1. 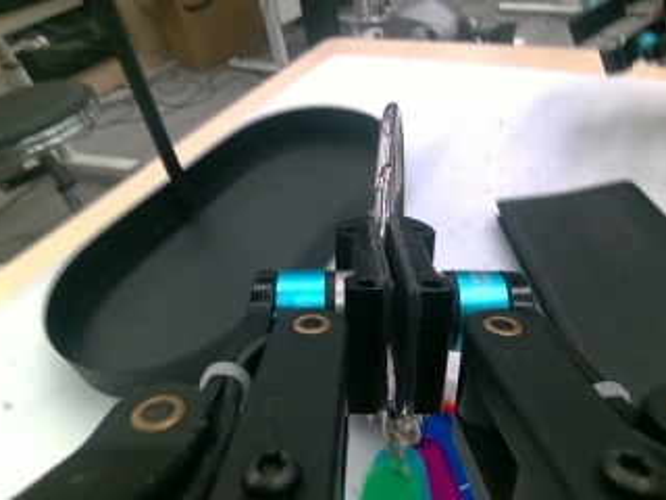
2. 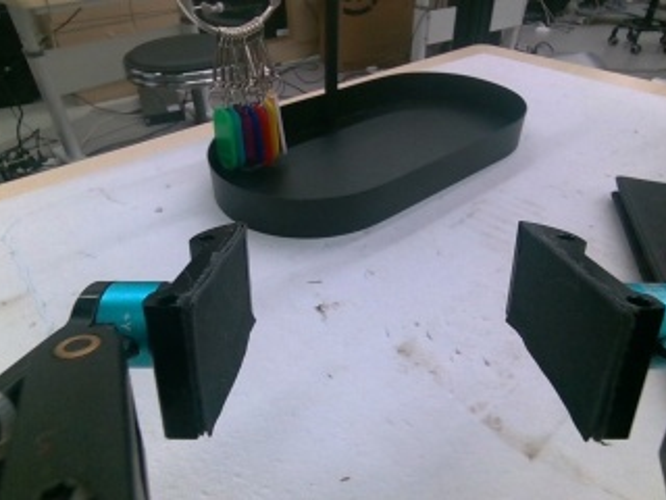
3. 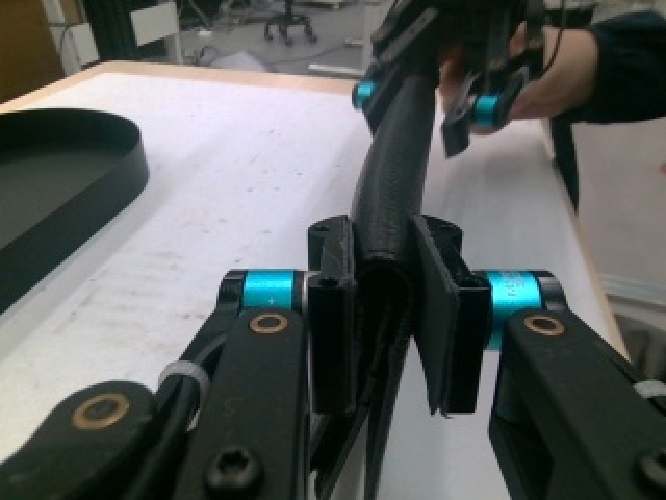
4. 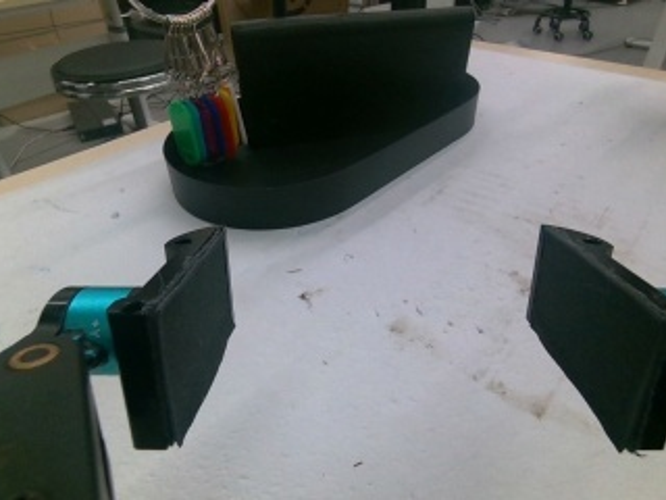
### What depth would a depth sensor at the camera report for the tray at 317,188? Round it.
28 cm

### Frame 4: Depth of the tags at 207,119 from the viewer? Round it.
32 cm

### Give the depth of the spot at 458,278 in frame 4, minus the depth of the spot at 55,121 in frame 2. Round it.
-132 cm

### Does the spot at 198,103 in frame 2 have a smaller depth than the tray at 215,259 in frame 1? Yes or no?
No

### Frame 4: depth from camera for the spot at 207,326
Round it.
9 cm

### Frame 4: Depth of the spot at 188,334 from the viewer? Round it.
8 cm

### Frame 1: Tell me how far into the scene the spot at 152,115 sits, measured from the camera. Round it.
32 cm

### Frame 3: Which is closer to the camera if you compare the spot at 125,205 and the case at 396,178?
The case at 396,178

